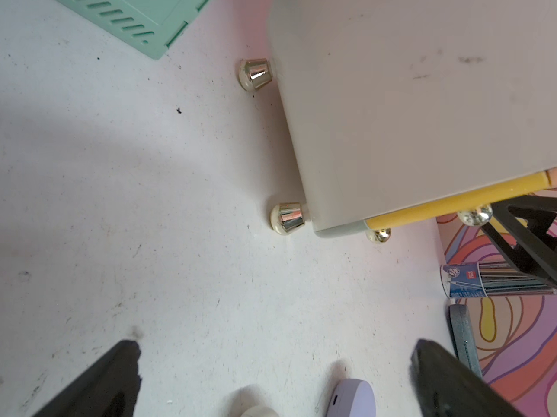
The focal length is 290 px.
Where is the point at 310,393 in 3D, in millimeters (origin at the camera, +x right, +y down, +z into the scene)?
(26, 139, 243)

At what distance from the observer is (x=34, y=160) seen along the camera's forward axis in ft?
0.438

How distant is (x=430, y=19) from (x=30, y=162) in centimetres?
20.3

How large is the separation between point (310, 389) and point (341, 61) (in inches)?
9.19

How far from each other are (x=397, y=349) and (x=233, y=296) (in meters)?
0.280

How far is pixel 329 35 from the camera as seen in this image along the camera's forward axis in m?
0.178

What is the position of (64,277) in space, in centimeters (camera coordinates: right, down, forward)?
(-9.9, 2.9, 13.4)

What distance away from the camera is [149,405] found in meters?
0.151

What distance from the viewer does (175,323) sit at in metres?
0.169

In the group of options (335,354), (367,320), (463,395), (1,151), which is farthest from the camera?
(367,320)

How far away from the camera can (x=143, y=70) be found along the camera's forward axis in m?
0.187

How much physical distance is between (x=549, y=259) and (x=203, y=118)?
0.303 m

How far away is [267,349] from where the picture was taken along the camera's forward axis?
0.713ft

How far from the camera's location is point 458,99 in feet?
0.457

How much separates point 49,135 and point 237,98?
0.148 meters

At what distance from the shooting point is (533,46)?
4.92 inches

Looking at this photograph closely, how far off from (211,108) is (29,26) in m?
0.113

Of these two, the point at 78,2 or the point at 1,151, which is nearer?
the point at 1,151

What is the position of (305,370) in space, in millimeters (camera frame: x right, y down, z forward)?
(21, 123, 243)

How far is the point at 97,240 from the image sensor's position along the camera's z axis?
0.147 metres

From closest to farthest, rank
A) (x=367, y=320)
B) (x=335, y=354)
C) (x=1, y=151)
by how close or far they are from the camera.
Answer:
(x=1, y=151) < (x=335, y=354) < (x=367, y=320)

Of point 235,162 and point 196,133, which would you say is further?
point 235,162

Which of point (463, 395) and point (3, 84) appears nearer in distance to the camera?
point (463, 395)
